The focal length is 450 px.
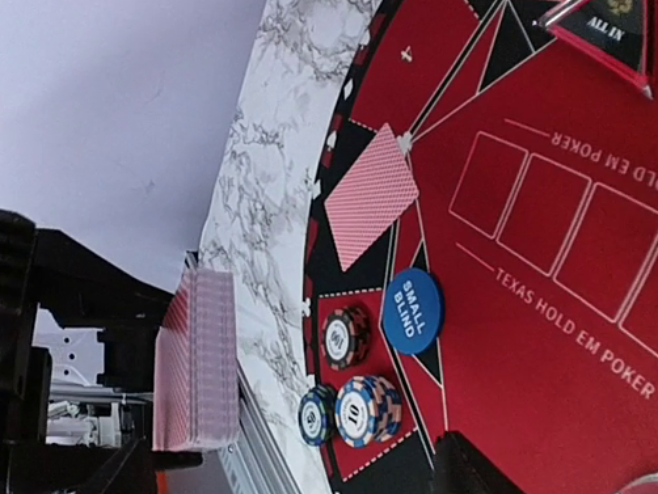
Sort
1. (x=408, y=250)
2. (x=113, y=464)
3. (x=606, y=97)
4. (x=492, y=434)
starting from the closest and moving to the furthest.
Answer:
(x=113, y=464), (x=606, y=97), (x=492, y=434), (x=408, y=250)

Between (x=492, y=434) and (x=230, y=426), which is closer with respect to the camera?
(x=230, y=426)

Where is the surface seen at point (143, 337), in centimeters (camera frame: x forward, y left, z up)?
(46.9, 20.5, -10.2)

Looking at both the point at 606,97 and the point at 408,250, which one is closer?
the point at 606,97

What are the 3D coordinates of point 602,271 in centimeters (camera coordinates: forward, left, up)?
(16.0, -11.0, -1.1)

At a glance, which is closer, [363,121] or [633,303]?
[633,303]

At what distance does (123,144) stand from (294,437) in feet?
1.542

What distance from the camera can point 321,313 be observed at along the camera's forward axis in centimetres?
33.7

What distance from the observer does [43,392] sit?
0.171 metres

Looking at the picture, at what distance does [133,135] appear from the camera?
59.1 centimetres

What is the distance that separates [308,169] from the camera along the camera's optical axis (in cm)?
38.3

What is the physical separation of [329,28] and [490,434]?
34.7 cm

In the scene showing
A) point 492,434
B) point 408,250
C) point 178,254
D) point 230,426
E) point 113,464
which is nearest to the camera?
point 113,464

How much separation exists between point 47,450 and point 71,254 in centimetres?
8.0

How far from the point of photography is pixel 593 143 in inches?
6.53

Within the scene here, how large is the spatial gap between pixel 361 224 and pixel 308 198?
0.086 m

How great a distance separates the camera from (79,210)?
610 mm

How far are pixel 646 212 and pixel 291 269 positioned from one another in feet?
0.962

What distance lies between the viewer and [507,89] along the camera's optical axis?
0.206 meters

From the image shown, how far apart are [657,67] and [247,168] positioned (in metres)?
0.438

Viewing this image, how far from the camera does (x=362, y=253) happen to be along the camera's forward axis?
302 millimetres

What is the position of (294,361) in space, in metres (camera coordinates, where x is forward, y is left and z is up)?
(0.371, 0.028, -0.096)

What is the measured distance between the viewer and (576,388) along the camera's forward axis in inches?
6.38
